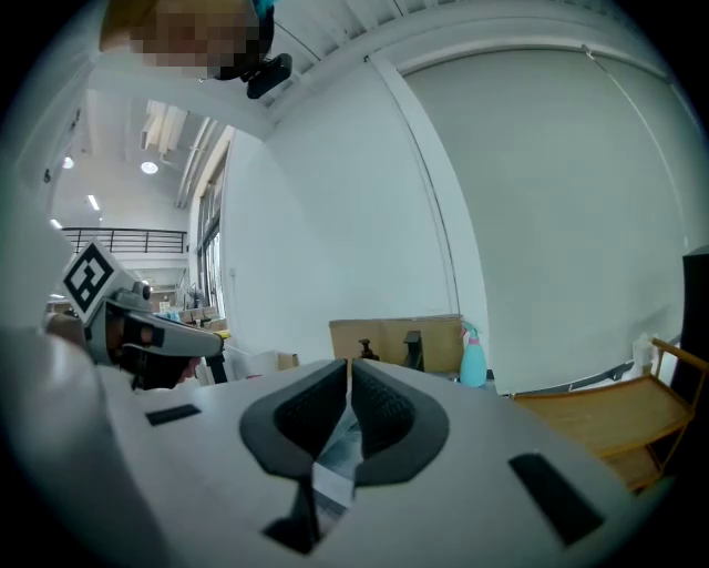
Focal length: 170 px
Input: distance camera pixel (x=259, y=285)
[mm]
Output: about 1230 mm
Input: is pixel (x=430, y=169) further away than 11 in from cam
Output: yes
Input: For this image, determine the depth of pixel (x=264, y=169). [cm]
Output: about 121.7 cm
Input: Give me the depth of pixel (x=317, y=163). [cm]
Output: about 88.0 cm
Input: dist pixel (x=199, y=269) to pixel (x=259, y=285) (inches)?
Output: about 154.9 in
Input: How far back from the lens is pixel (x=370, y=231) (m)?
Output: about 0.721 m
